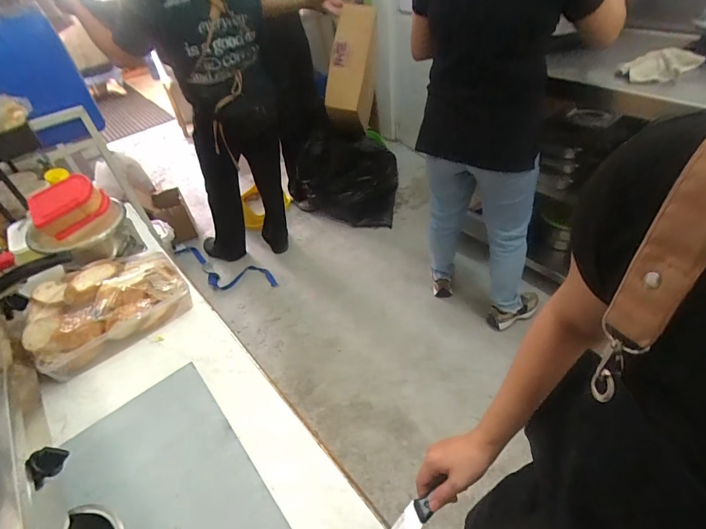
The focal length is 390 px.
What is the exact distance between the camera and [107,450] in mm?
600

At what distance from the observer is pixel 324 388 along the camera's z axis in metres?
1.422

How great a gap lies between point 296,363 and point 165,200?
115.4cm

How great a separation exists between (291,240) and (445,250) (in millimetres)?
823

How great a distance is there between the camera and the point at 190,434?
0.613m

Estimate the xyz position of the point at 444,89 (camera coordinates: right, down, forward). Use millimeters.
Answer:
(244, -464, 1024)

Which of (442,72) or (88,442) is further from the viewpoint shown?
(442,72)

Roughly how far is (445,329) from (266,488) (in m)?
1.120

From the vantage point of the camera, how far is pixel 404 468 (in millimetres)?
1202

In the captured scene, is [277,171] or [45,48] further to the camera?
[277,171]

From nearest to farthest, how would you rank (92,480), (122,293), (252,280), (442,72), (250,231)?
(92,480) → (122,293) → (442,72) → (252,280) → (250,231)

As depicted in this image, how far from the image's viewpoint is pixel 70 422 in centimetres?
65.5

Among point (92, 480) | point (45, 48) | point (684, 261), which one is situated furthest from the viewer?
point (45, 48)

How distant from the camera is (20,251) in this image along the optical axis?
2.953 ft

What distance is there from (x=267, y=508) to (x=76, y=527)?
0.246 meters

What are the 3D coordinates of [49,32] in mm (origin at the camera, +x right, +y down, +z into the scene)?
(-875, -670, 1111)

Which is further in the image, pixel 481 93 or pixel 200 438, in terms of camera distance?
pixel 481 93

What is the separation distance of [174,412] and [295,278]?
122.3cm

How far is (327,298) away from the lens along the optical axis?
173.1cm

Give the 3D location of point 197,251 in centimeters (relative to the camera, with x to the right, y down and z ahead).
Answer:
(-80.1, -6.7, 197.9)

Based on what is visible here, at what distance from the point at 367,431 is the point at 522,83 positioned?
1149 millimetres

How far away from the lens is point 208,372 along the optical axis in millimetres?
699

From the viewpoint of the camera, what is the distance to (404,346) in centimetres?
151.9
